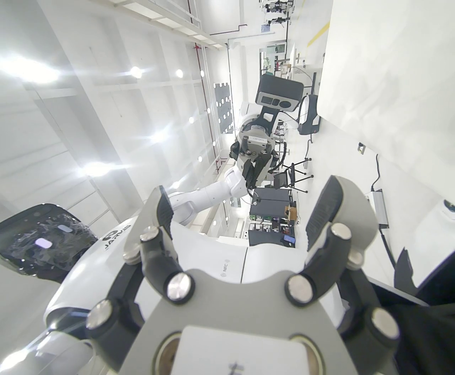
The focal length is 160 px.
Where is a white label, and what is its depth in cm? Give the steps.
Location: (206, 351)
Opposite edges: (177, 350), (305, 350)
Size in the image = 305 - 177 = 128 px
Real size ≈ 3.6 cm
Distance from the camera = focal length · real size / size in the image = 160 · 3.6 / 128 = 4.5 cm
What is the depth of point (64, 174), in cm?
372.4
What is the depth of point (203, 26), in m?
5.986
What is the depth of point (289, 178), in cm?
368.9
